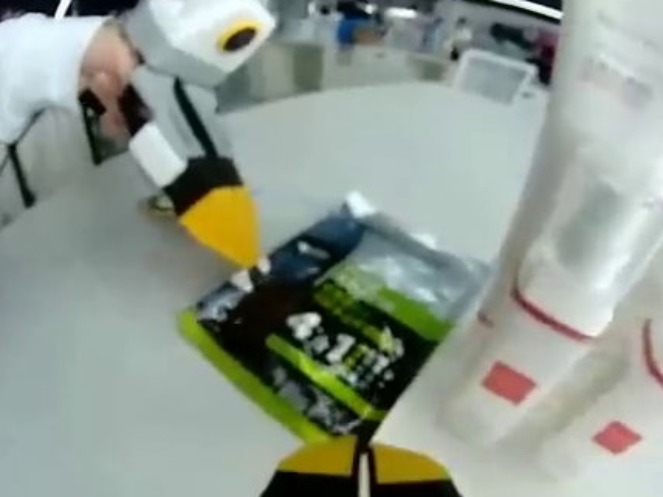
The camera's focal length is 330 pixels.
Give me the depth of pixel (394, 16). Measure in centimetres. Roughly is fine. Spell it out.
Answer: Two hundred eighty-five centimetres
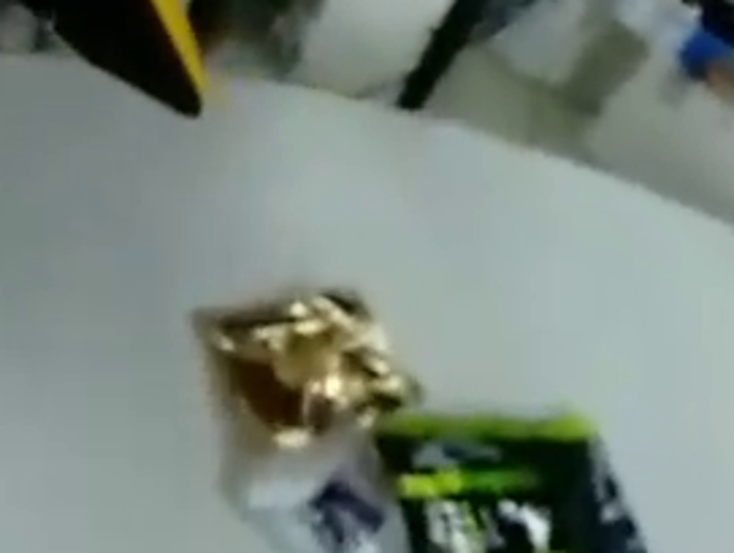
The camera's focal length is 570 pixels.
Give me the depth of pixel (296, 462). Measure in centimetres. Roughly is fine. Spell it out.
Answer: Seventeen centimetres
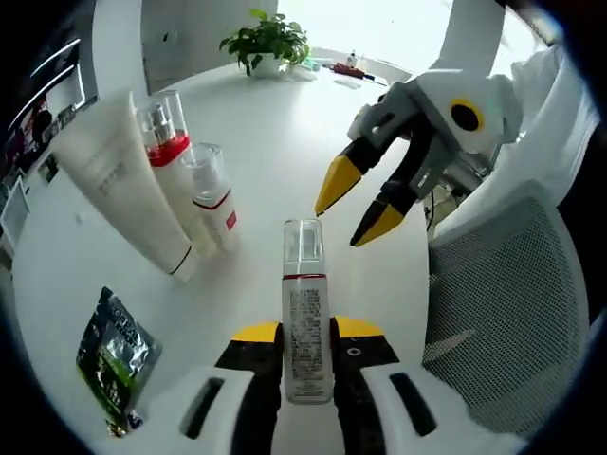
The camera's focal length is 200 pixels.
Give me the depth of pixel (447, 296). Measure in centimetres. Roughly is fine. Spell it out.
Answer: Nineteen centimetres
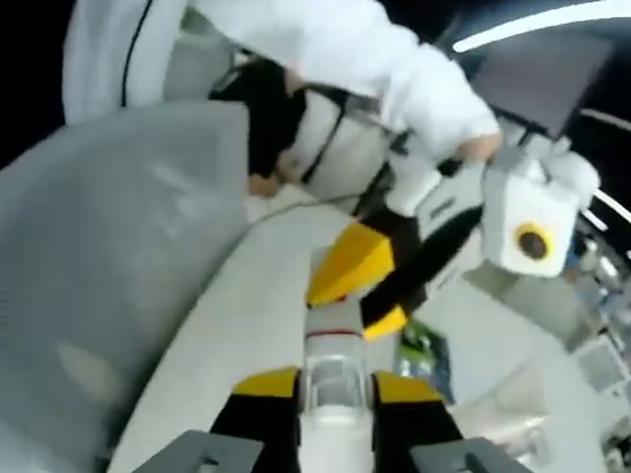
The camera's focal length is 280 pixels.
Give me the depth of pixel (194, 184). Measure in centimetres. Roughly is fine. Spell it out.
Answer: Twenty-nine centimetres
